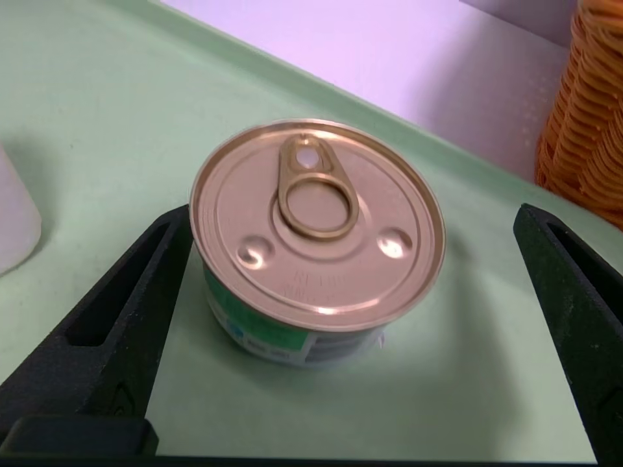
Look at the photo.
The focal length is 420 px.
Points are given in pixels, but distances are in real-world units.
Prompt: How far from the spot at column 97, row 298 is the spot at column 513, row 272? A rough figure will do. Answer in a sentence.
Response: I get 5 in.

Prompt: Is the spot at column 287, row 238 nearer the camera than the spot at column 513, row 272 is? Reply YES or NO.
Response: YES

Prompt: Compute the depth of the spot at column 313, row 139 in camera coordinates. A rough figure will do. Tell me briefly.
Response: Maybe 5 in.

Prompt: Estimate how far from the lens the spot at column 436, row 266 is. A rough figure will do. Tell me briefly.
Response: 4 in, roughly.

